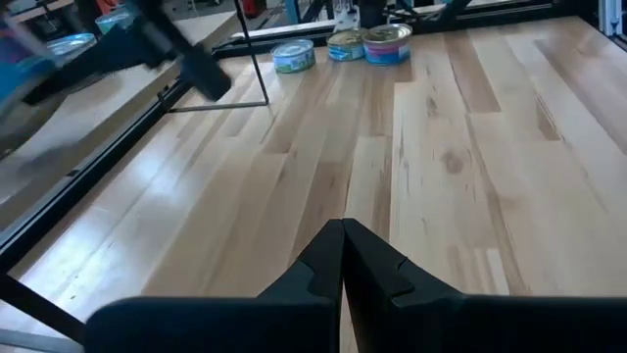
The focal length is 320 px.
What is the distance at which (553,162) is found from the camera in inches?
12.44

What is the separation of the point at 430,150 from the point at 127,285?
0.346m

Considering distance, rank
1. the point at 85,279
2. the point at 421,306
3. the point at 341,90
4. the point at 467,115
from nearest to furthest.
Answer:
the point at 421,306 → the point at 85,279 → the point at 467,115 → the point at 341,90

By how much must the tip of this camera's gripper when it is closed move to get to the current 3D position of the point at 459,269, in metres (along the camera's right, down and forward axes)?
(0.105, 0.052, 0.141)

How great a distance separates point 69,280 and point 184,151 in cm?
21.5

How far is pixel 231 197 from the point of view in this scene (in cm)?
37.0

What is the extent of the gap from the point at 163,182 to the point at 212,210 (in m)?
0.106

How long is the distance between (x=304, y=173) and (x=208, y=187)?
0.121 meters

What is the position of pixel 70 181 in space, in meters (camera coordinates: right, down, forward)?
(-0.335, 0.003, 0.428)

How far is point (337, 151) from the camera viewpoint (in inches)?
15.65

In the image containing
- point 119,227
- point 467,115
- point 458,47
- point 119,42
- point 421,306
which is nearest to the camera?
point 421,306

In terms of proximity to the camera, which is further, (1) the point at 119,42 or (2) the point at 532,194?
(2) the point at 532,194

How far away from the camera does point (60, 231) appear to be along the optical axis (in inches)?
14.98

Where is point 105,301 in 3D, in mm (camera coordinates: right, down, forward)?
(-195, 113, 291)

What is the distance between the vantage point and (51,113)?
20.9cm

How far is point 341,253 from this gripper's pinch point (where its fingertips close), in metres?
0.032

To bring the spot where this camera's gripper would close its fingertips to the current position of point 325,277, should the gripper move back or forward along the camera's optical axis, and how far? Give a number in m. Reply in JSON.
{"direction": "back", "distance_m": 0.044}

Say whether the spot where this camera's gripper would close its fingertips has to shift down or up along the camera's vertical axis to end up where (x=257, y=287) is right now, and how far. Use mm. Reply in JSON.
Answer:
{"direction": "down", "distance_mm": 74}

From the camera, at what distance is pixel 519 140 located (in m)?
0.349

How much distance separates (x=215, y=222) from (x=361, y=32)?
46.7cm

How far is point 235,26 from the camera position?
1.415ft

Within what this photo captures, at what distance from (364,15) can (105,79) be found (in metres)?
0.499

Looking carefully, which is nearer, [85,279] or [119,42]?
[119,42]

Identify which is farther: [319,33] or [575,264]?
[319,33]

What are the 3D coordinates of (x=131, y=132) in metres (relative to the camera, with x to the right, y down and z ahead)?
(-0.301, -0.076, 0.515)

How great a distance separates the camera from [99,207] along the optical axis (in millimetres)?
403

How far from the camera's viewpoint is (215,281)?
28.6 cm
